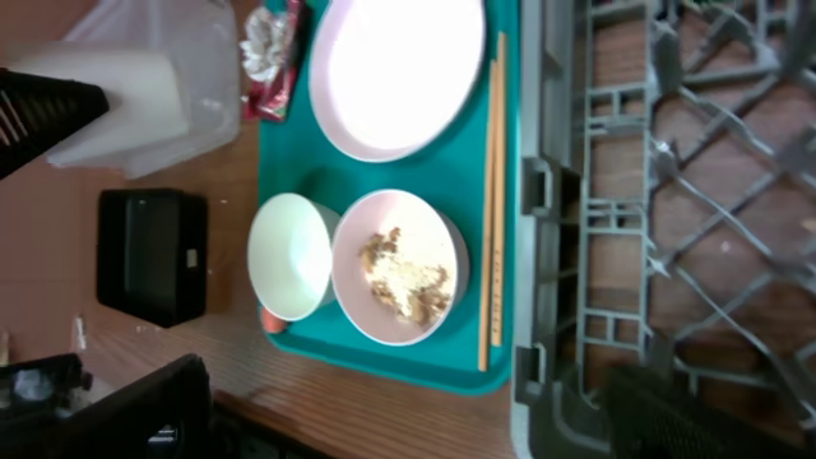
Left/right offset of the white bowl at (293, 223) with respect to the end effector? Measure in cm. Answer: Probably 11.6cm to the left.
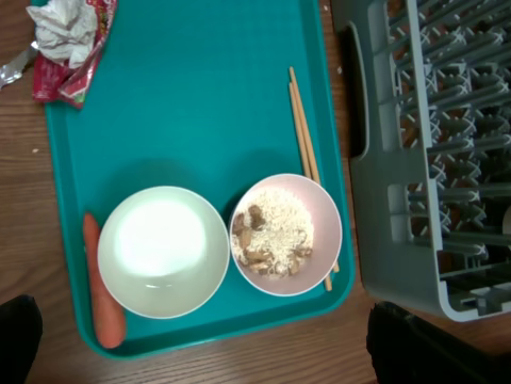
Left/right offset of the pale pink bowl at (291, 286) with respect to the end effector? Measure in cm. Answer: Probably 8.8cm to the right.
